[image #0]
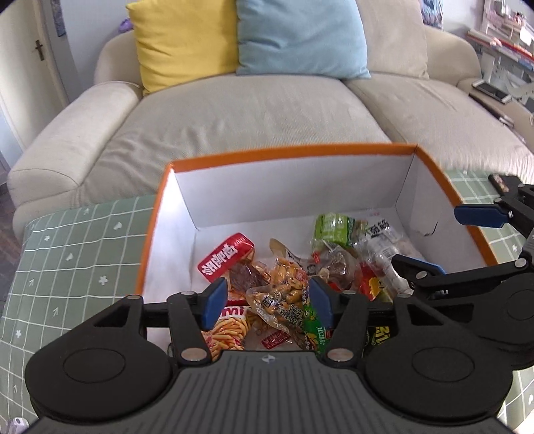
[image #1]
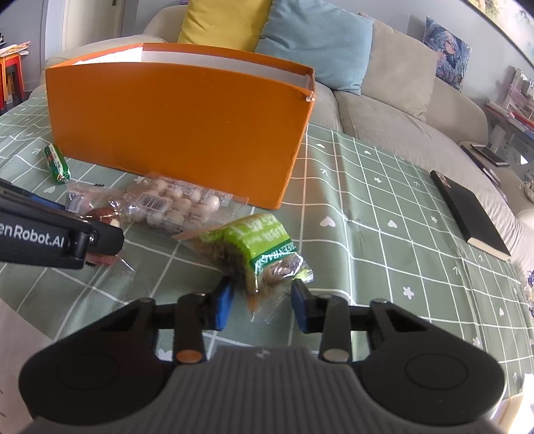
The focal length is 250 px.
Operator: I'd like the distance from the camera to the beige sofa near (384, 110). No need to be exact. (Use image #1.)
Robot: 28 inches
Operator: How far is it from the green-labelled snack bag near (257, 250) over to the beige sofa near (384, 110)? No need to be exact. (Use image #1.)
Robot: 32 inches
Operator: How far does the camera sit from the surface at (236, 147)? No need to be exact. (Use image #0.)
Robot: 18 inches
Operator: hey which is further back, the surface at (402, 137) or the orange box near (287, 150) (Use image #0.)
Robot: The surface at (402, 137)
